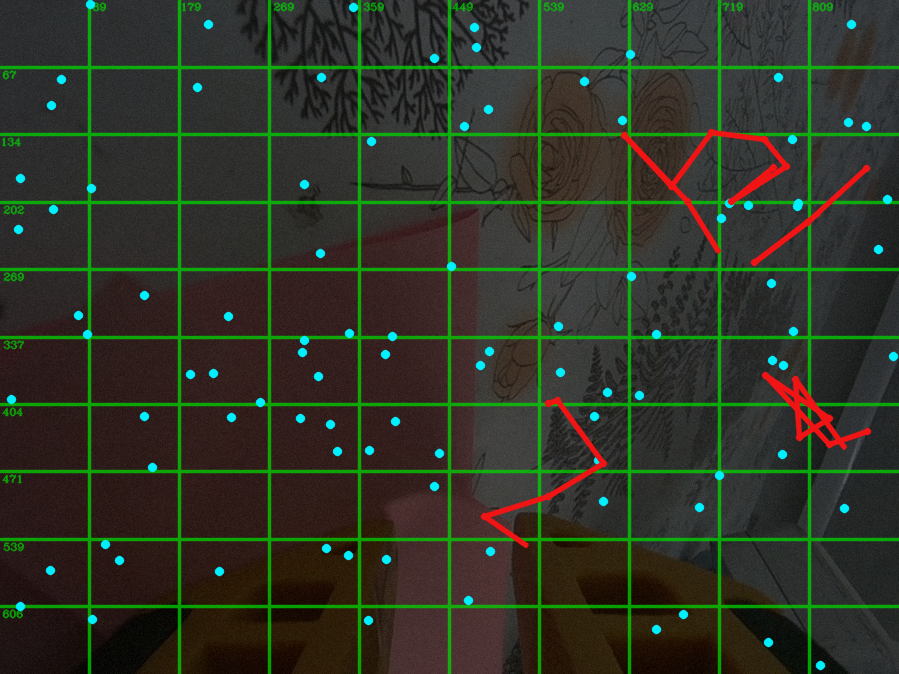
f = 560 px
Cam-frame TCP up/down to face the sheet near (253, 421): up
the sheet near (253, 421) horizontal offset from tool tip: left: 25 millimetres
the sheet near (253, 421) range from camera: 67 millimetres
